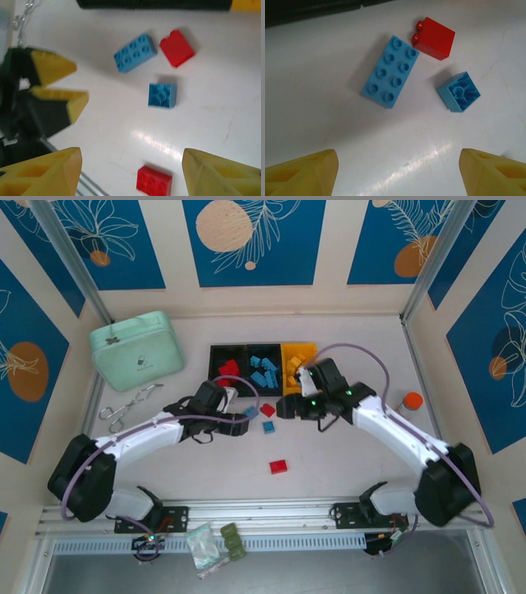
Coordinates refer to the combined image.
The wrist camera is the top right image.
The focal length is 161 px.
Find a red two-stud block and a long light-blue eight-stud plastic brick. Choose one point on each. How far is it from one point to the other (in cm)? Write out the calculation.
Red two-stud block: pixel (434, 38), depth ≈ 17.0 cm
Long light-blue eight-stud plastic brick: pixel (390, 71), depth ≈ 14.8 cm
Gap in the image plane ≈ 6.1 cm
Depth gap = 17.0 − 14.8 = 2.2 cm
Total distance = √(gap in the image plane² + depth gap²) = √(6.1² + 2.2²) = 6.5 cm
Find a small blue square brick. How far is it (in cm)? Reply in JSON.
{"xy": [459, 92], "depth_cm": 17.8}
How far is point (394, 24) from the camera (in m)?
0.17
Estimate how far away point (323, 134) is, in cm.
14.5
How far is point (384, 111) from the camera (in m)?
0.16
